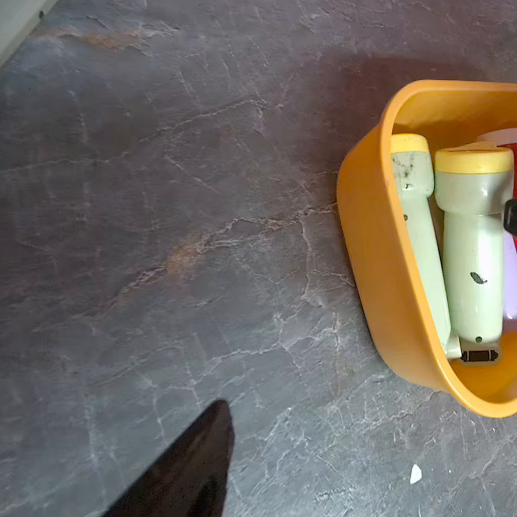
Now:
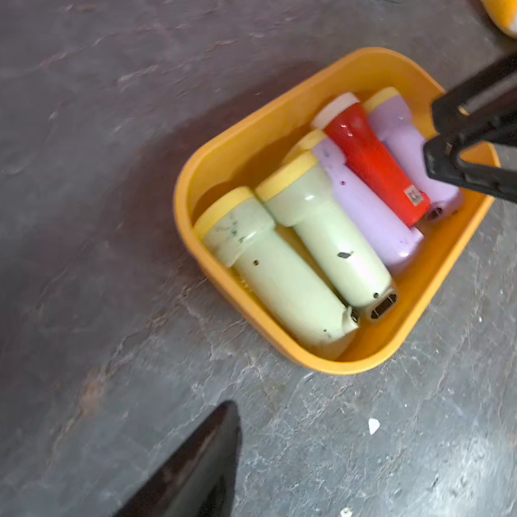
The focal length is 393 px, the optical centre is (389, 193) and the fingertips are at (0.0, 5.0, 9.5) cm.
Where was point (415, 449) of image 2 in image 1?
out of view
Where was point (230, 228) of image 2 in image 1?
[405, 167]
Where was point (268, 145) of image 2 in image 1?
[445, 120]
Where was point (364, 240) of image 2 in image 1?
[497, 274]
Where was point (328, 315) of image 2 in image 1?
[442, 323]
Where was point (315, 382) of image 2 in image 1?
[381, 388]
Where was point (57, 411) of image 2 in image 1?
[143, 254]
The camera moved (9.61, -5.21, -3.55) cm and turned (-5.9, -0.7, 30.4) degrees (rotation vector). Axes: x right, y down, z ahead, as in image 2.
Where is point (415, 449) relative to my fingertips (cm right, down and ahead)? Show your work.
Match in image 1: out of view, so can't triangulate
Estimated depth ≈ 27.5 cm
Right of the camera ≈ 1.8 cm
Down from the camera ≈ 16.8 cm
From the fingertips = (right, down, depth) − fingertips = (1.8, 16.8, 27.5) − (0.0, 5.0, 9.5) = (1.8, 11.8, 18.0) cm
If I closed now, would that point be between the fingertips? no
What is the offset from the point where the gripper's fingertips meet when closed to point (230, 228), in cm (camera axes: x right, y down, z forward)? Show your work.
Match in image 1: (405, 167)
Lens distortion: small
Without the rotation = (405, 167) rotated by (5.9, 0.7, -30.4) degrees = (384, 122)
Shift in x = 384 − 230 = 154 px
Pixels from centre = 384 − 389 = -5 px
Depth = (focal length × move right − pixels from centre × move ahead) ÷ shift = (393 × 9.61 − (-5) × (-3.55)) ÷ 154 = (3776.73 − 17.75) ÷ 154 = 3758.98 ÷ 154 = 24.4 cm
Right of the camera ≈ -9.9 cm
Down from the camera ≈ 2.0 cm
From the fingertips = (right, down, depth) − fingertips = (-9.9, 2.0, 24.4) − (0.0, 5.0, 9.5) = (-9.9, -3.0, 14.9) cm
If I closed now, would that point be between the fingertips? no
